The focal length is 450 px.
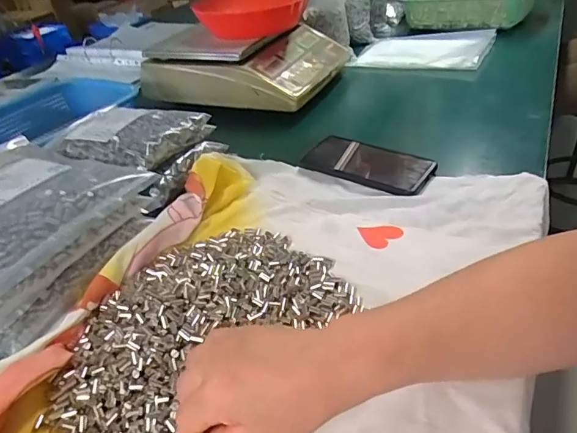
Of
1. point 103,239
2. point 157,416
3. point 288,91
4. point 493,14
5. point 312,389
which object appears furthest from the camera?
point 493,14

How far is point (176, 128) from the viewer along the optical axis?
0.545 m

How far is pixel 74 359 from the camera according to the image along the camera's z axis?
382mm

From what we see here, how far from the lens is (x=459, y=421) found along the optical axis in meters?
0.307

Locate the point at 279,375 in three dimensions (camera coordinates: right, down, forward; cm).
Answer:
(-0.6, 9.3, 26.7)

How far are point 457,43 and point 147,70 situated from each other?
598 mm

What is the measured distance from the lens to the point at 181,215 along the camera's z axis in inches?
19.57

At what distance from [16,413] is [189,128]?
0.344 meters

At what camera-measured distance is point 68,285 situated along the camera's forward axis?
42.2cm

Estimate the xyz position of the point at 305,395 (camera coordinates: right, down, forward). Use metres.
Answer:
(0.010, 0.105, 0.266)

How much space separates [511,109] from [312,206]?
14.26 inches

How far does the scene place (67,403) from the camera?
0.350m

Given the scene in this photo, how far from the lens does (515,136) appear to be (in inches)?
23.97

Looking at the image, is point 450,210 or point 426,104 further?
point 426,104

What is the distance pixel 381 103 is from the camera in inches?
32.36

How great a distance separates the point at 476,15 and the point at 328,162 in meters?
0.596

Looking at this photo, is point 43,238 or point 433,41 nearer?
point 43,238

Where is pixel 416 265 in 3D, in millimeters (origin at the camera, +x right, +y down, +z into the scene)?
(121, 47, 430)

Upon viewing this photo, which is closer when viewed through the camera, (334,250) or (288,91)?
(334,250)

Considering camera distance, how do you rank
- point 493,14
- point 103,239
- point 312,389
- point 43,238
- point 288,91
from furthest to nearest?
point 493,14
point 288,91
point 103,239
point 43,238
point 312,389

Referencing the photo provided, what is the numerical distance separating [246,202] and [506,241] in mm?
287

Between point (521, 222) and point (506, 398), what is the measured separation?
205 millimetres

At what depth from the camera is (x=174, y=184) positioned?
0.540 meters
